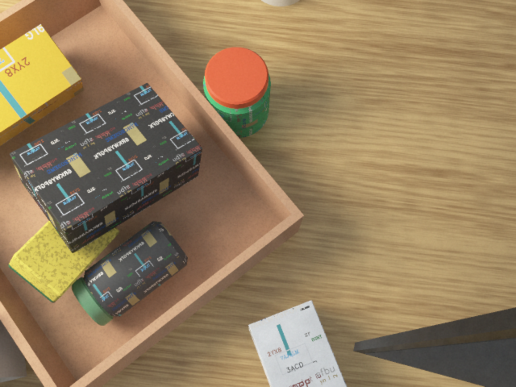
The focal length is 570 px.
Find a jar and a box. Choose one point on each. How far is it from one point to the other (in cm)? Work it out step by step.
Jar: at (239, 89), depth ≈ 61.3 cm
Box: at (108, 165), depth ≈ 55.9 cm
Gap in the image plane ≈ 15.1 cm
Depth gap = 61.3 − 55.9 = 5.4 cm
Straight-line distance = √(gap in the image plane² + depth gap²) = √(15.1² + 5.4²) = 16.0 cm
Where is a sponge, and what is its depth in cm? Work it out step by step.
Position in the image: (55, 261)
Edges: (41, 228), (85, 268)
Apparent span = √((85 − 41)² + (268 − 228)²) = 59 px
Physical span ≈ 5.9 cm
Distance from the camera = focal length × physical span ÷ apparent span = 570 × 5.9 ÷ 59 = 57.0 cm
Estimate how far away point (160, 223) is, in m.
0.613
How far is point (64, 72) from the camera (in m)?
0.614
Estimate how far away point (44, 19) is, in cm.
69.9
